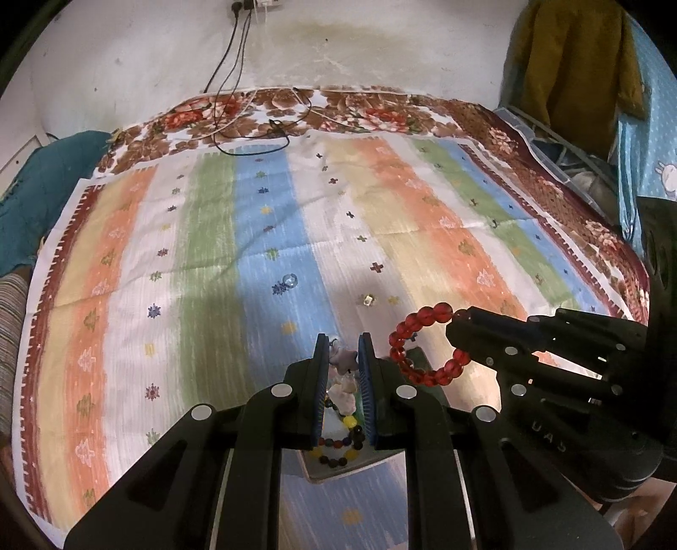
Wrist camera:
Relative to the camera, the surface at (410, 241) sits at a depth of 42.4 cm.
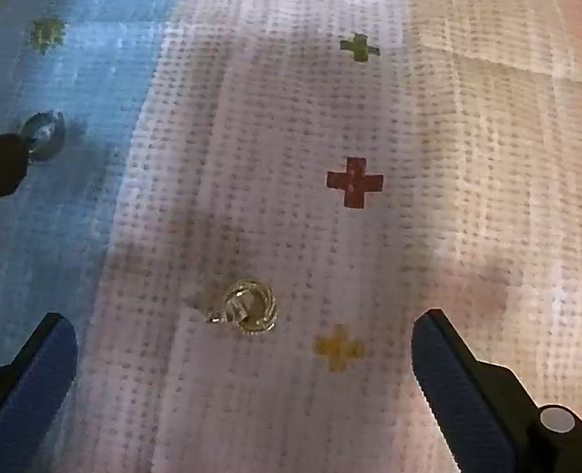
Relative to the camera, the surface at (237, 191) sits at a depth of 17.6 cm.
